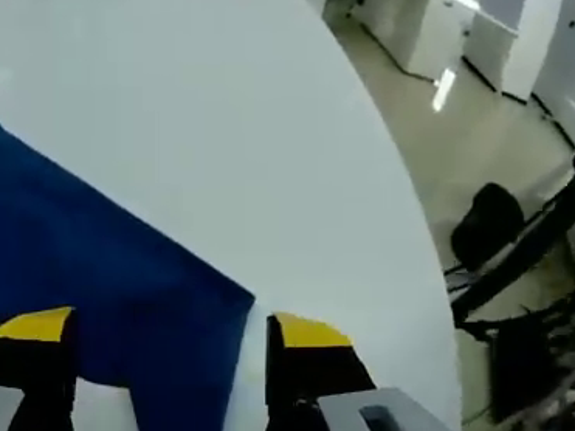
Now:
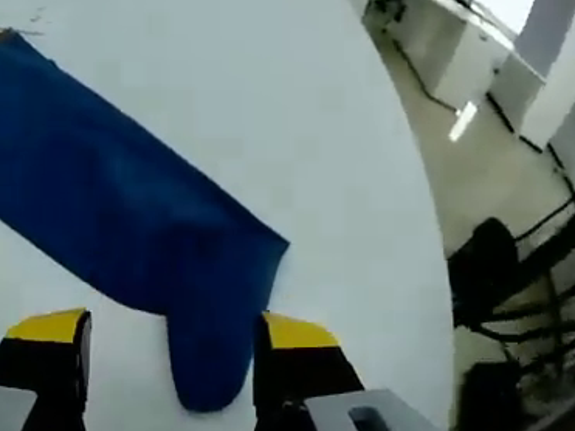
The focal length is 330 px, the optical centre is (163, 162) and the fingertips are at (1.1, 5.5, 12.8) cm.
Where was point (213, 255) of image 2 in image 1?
[171, 323]
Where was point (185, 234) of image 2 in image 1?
[142, 303]
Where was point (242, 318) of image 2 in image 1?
[212, 380]
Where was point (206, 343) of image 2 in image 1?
[172, 414]
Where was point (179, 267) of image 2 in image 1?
[138, 338]
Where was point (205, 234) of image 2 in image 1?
[162, 301]
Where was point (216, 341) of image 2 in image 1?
[186, 408]
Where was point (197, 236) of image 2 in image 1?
[154, 303]
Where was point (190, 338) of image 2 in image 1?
[160, 408]
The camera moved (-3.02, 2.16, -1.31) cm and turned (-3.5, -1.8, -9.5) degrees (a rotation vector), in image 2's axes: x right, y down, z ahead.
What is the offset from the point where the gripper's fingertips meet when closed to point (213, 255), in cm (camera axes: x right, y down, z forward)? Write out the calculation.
Match in image 1: (171, 323)
Lens distortion: large, but it mostly cancels out here
With the camera's turn undone = (171, 323) rotated by (3.5, 1.8, 9.5) degrees = (157, 299)
Disparity in x = 157 − 213 = -56 px
Pixels from centre = 157 − 163 = -6 px
Depth = (focal length × move right − pixels from centre × move ahead) ÷ disparity = (330 × (-3.02) − (-6) × (-1.31)) ÷ (-56) = (-996.6 − 7.86) ÷ (-56) = -1004.46 ÷ (-56) = 17.9 cm
Right of the camera ≈ 2.8 cm
Down from the camera ≈ 5.2 cm
From the fingertips = (right, down, depth) − fingertips = (2.8, 5.2, 17.9) − (1.1, 5.5, 12.8) = (1.7, -0.3, 5.1) cm
Would the fingertips close on that exact spot? no
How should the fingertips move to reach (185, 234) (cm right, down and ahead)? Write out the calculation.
Match in image 1: (142, 303)
Lens distortion: small
With the camera's turn undone = (142, 303) rotated by (3.5, 1.8, 9.5) degrees = (132, 275)
Disparity in x = 132 − 185 = -53 px
Pixels from centre = 132 − 163 = -31 px
Depth = (focal length × move right − pixels from centre × move ahead) ÷ disparity = (330 × (-3.02) − (-31) × (-1.31)) ÷ (-53) = (-996.6 − 40.61) ÷ (-53) = -1037.21 ÷ (-53) = 19.6 cm
Right of the camera = (x − centre x) × depth ÷ focal length = (185 − 163) × 19.6 ÷ 330 = 1.3 cm
Down from the camera = (y − centre y) × depth ÷ focal length = (234 − 162) × 19.6 ÷ 330 = 4.3 cm
From the fingertips = (right, down, depth) − fingertips = (1.3, 4.3, 19.6) − (1.1, 5.5, 12.8) = (0.2, -1.2, 6.8) cm
Would the fingertips close on that exact spot? no
